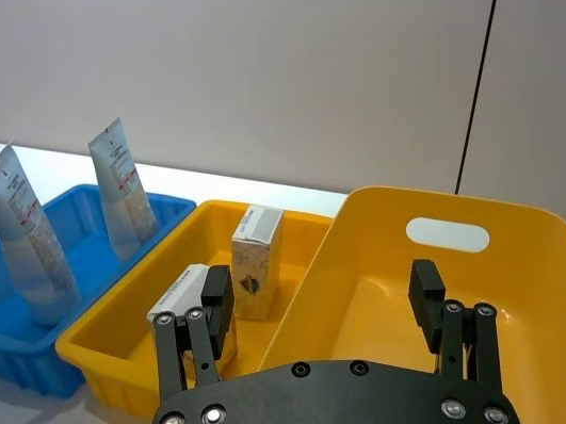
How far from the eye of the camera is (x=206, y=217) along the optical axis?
492mm

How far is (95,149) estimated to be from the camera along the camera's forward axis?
0.382m

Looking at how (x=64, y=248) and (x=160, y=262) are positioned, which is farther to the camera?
(x=64, y=248)

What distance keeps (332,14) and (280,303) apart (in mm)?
356

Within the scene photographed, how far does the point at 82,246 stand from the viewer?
0.539 meters

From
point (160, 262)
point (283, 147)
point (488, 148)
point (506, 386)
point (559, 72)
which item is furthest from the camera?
point (283, 147)

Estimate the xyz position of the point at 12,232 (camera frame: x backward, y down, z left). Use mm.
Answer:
(-361, 18, 227)

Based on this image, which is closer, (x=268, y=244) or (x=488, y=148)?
(x=268, y=244)

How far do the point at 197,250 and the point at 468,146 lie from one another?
1.236ft

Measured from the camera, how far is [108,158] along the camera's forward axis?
0.400 metres

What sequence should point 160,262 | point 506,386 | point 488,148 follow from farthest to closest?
point 488,148
point 160,262
point 506,386

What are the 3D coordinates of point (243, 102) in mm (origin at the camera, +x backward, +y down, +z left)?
(-624, -160, 57)

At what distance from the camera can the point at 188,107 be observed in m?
0.659

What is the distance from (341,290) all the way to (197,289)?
16.7cm

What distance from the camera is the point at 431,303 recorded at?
15.9cm

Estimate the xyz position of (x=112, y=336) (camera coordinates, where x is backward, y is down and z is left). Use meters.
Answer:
(-0.364, 0.107, 0.147)

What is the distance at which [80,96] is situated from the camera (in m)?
0.714

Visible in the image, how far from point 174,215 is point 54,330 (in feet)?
0.657

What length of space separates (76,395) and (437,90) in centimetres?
51.4

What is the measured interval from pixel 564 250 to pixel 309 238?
0.806ft

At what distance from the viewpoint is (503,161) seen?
0.547m

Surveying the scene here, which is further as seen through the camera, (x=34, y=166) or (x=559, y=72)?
(x=34, y=166)

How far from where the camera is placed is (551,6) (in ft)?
1.456
